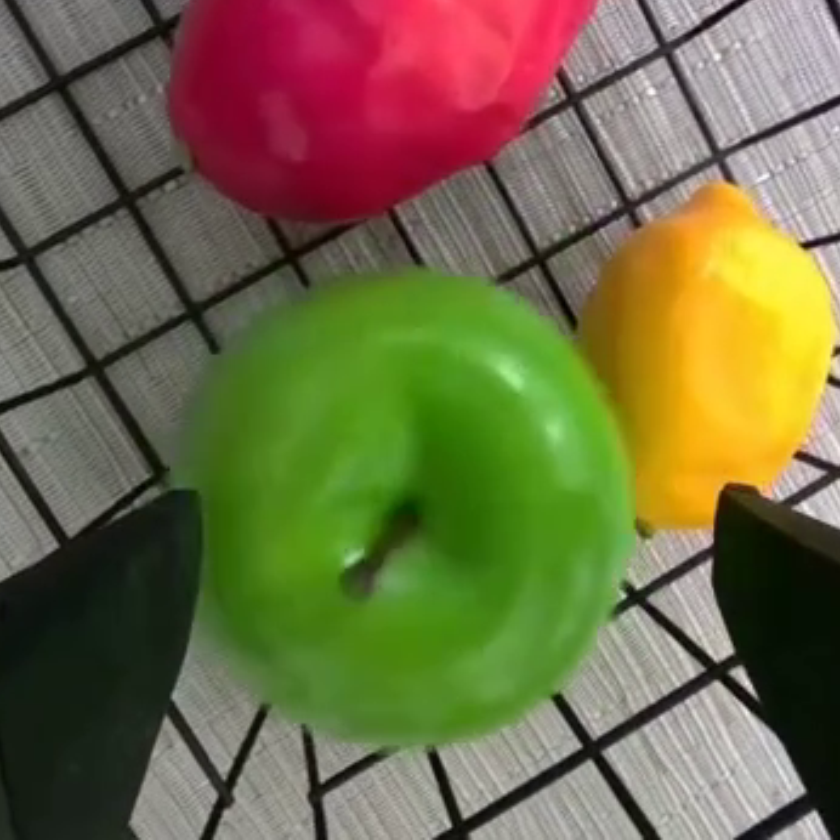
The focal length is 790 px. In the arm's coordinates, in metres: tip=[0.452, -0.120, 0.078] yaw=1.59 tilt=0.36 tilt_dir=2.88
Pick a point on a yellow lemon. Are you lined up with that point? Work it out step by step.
Yellow lemon: pixel (712, 382)
Where the gripper would land: (459, 523)
Offset right in the image ≈ 0.055 m
Offset up in the image ≈ 0.022 m
Image right, in the arm's axes = (cos(yaw), sin(yaw)) = (cos(1.59), sin(1.59)) = (-0.019, 1.000)
Image up, in the arm's axes = (-sin(yaw), cos(yaw)) = (-1.000, -0.019)
Move = offset right × image right + offset up × image up = 0.055 × (-0.019, 1.000) + 0.022 × (-1.000, -0.019) = (-0.023, 0.055) m
Target = tip + move = (0.452, -0.120) + (-0.023, 0.055) = (0.429, -0.065) m
Distance to move = √((-0.023)² + 0.055²) = 0.060 m
Lined up (within 0.02 m)? 0.060 ≥ 0.02, so no
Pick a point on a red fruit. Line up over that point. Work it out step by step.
Red fruit: pixel (365, 76)
Where the gripper would land: (459, 523)
Offset right in the image ≈ -0.014 m
Offset up in the image ≈ 0.073 m
Image right, in the arm's axes = (cos(yaw), sin(yaw)) = (cos(1.59), sin(1.59)) = (-0.019, 1.000)
Image up, in the arm's axes = (-sin(yaw), cos(yaw)) = (-1.000, -0.019)
Move = offset right × image right + offset up × image up = -0.014 × (-0.019, 1.000) + 0.073 × (-1.000, -0.019) = (-0.073, -0.015) m
Target = tip + move = (0.452, -0.120) + (-0.073, -0.015) = (0.379, -0.135) m
Distance to move = √((-0.073)² + (-0.015)²) = 0.075 m
Lined up before the move (within 0.02 m)? 0.075 ≥ 0.02, so no
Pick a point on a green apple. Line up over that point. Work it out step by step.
Green apple: pixel (404, 506)
Where the gripper would land: (459, 523)
Offset right in the image ≈ -0.009 m
Offset up in the image ≈ 0.003 m
Image right, in the arm's axes = (cos(yaw), sin(yaw)) = (cos(1.59), sin(1.59)) = (-0.019, 1.000)
Image up, in the arm's axes = (-sin(yaw), cos(yaw)) = (-1.000, -0.019)
Move = offset right × image right + offset up × image up = -0.009 × (-0.019, 1.000) + 0.003 × (-1.000, -0.019) = (-0.003, -0.009) m
Target = tip + move = (0.452, -0.120) + (-0.003, -0.009) = (0.449, -0.129) m
Distance to move = √((-0.003)² + (-0.009)²) = 0.009 m
Lined up before the move (within 0.02 m)? 0.009 < 0.02, so yes
